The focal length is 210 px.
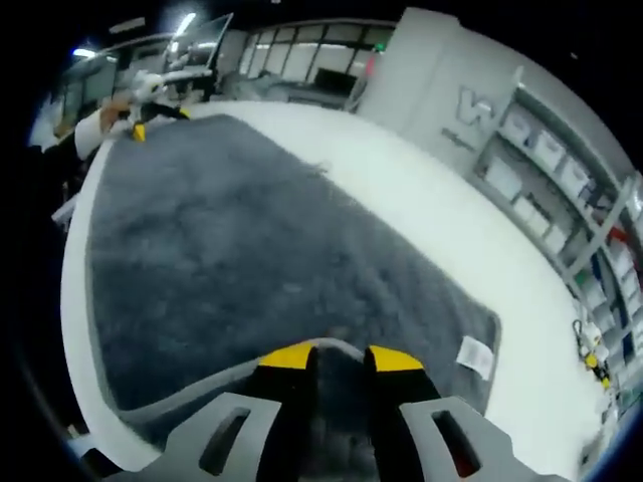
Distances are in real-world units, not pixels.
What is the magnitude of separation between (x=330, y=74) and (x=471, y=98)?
88.85 inches

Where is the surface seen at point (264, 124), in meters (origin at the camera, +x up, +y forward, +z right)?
(0.316, 0.445, -0.176)

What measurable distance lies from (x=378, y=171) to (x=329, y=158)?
0.358 ft

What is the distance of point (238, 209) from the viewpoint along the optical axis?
0.645 ft

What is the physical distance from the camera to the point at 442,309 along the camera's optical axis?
18.7cm

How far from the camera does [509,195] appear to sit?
1546mm

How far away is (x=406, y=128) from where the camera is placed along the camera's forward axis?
2268mm

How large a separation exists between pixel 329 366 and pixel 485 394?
159 mm

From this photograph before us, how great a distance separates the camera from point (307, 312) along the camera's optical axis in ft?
0.478

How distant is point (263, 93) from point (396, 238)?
8.271 feet

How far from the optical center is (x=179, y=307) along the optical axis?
11.1cm

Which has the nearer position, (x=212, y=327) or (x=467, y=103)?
(x=212, y=327)

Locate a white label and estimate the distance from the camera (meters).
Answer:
(474, 353), 0.153 meters

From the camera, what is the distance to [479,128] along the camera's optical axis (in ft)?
5.644

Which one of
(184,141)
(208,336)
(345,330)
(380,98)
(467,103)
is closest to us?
(208,336)

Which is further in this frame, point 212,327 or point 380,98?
point 380,98

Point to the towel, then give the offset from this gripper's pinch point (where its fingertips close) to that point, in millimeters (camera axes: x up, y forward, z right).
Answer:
(231,241), offset (62, 38, -99)

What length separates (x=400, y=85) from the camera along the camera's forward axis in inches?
77.84

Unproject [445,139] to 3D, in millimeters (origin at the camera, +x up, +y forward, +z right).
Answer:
(1339, 2058, 1342)
